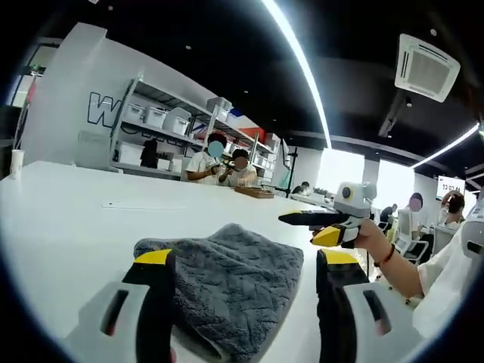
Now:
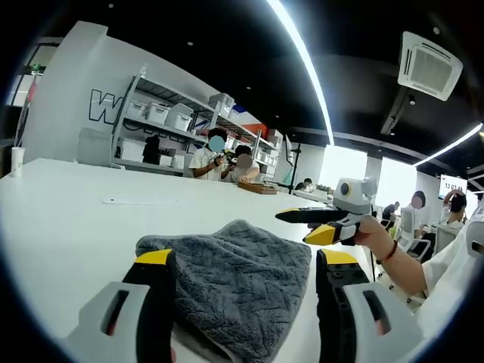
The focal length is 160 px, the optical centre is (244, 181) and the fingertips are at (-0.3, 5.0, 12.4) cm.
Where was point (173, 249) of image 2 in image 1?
[172, 249]
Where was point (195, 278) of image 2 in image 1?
[188, 279]
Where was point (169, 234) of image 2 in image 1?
[165, 237]
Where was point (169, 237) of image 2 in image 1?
[164, 240]
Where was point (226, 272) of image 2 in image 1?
[218, 274]
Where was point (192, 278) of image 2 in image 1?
[185, 279]
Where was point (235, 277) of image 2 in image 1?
[226, 279]
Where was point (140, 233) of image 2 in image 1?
[137, 236]
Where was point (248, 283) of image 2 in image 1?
[238, 284]
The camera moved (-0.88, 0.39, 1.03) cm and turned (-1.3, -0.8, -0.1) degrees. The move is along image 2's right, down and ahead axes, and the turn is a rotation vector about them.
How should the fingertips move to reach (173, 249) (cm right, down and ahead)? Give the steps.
Same point in image 1: (172, 249)
Lens distortion: too large to triangulate
Depth by eye ≈ 16.1 cm
Right of the camera ≈ -8.3 cm
Down from the camera ≈ 7.9 cm
Offset = (right, down, depth) - fingertips = (-8.3, 7.9, 16.1) - (-0.3, 5.0, 12.4) = (-8.0, 2.9, 3.7) cm
If I closed now, would that point be between the fingertips? no
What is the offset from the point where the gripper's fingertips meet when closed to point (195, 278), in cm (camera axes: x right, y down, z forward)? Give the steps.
Same point in image 1: (188, 279)
Lens distortion: too large to triangulate
Depth by eye ≈ 13.2 cm
Right of the camera ≈ -4.9 cm
Down from the camera ≈ 9.6 cm
Offset = (right, down, depth) - fingertips = (-4.9, 9.6, 13.2) - (-0.3, 5.0, 12.4) = (-4.6, 4.6, 0.8) cm
If I closed now, would that point be between the fingertips? no
